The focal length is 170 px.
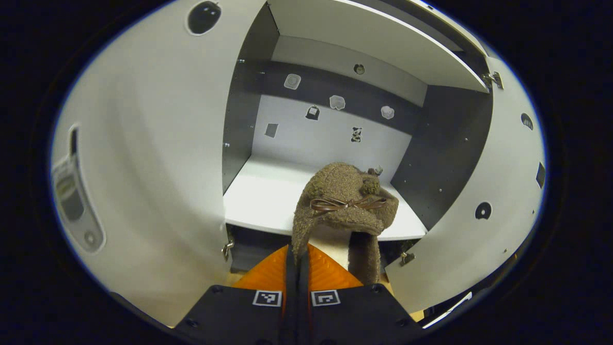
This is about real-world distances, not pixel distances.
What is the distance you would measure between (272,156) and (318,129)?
7.56 inches

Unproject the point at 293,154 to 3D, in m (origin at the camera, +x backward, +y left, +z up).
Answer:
(-0.572, 0.045, 0.071)

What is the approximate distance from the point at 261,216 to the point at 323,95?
0.43 meters

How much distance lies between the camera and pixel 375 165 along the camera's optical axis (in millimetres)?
639

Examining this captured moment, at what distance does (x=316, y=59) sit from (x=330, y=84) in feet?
0.34

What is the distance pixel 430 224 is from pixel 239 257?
2.015ft

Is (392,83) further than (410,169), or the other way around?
(410,169)

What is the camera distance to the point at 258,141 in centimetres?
53.1

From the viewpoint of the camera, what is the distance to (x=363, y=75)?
1.386ft

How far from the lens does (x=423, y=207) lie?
17.73 inches

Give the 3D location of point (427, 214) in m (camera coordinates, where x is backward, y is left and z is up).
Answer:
(-0.421, -0.400, -0.156)

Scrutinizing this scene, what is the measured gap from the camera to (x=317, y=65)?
404mm

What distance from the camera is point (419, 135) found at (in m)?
0.53

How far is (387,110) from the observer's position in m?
0.49

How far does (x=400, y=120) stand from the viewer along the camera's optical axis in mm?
519

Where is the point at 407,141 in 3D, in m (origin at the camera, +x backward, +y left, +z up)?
(-0.584, -0.420, 0.143)

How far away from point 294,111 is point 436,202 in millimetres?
561

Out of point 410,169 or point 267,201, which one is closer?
point 267,201

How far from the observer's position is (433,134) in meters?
0.46

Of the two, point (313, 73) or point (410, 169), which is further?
point (410, 169)

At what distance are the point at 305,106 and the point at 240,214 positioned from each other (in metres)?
0.40
